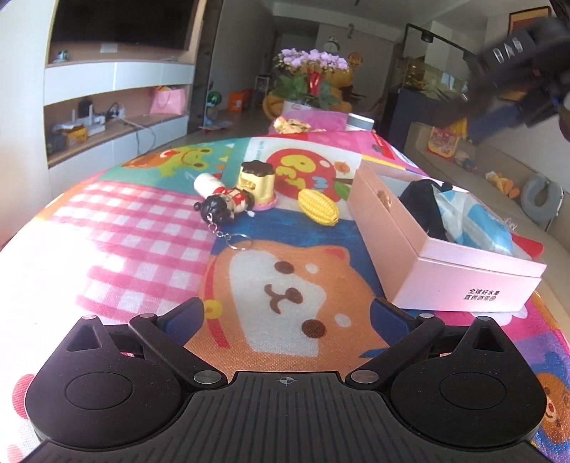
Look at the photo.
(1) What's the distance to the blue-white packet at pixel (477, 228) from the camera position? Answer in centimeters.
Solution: 20.8 cm
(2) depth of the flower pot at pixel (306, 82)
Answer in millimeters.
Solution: 1275 mm
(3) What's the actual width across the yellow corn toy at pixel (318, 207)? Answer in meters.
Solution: 0.030 m
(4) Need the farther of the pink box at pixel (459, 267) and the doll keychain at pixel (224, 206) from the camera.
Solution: The doll keychain
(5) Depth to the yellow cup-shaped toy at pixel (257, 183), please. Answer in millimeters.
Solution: 287 mm
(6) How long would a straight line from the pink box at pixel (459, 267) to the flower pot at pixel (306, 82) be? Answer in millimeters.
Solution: 1389 mm
